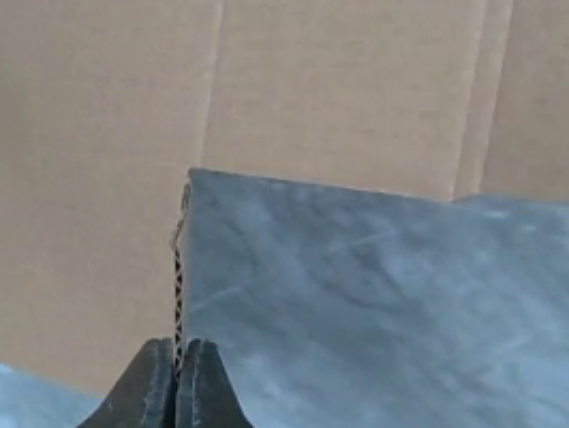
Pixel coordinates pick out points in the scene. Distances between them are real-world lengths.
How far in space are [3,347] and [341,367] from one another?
0.668 ft

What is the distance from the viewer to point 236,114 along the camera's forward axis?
0.17 metres

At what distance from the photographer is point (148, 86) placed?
19.3cm

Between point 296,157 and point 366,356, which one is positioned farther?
point 366,356

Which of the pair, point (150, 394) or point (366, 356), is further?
point (366, 356)

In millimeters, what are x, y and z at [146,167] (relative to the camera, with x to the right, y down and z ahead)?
(-32, -10, 190)

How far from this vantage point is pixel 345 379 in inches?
15.36

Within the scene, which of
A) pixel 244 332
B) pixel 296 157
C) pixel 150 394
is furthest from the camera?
pixel 244 332

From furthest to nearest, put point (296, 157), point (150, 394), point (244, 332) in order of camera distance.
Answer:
point (244, 332) → point (296, 157) → point (150, 394)

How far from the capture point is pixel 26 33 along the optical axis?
0.22m

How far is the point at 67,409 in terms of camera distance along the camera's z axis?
370mm

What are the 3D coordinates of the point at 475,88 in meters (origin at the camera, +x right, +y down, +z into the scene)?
(0.029, -0.019, 0.134)

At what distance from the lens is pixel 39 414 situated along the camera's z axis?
14.48 inches

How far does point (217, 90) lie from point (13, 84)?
2.96 inches

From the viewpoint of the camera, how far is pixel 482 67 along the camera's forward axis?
0.13 m

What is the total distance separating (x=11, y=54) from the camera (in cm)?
22.5

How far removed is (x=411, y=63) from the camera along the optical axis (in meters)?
0.14

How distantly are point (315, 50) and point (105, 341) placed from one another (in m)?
0.09

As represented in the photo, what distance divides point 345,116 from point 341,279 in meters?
0.25

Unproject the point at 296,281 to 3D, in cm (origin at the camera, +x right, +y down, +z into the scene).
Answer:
(0.5, 3.1, 38.9)

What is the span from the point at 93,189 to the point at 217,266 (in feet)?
0.61

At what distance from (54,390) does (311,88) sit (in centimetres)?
25.9
